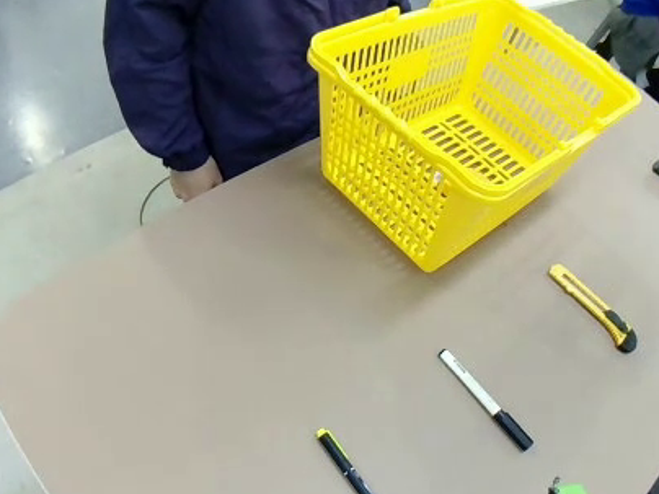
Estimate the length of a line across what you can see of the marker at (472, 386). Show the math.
Physical size ≈ 13.5 cm
Endpoints: (441, 353), (529, 447)
Size in the image = √((529 - 441)² + (447 - 353)²) = 129 px
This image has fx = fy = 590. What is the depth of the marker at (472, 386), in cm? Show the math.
Distance from the camera = focal length · physical size / size in the image = 590 · 13.5 / 129 = 61.7 cm
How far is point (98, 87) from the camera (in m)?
1.98
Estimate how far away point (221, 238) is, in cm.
64.1
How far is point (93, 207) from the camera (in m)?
1.71
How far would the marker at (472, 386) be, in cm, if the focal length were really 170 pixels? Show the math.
Distance from the camera = focal length · physical size / size in the image = 170 · 13.5 / 129 = 17.8 cm
